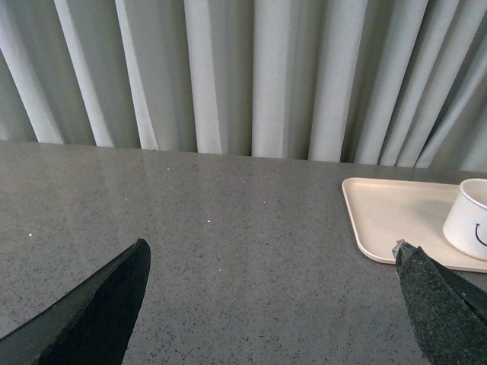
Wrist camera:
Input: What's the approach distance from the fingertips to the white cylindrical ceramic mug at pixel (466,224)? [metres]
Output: 0.253 m
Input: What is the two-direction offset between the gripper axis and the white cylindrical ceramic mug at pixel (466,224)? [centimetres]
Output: 29.7 cm to the right, then 18.1 cm down
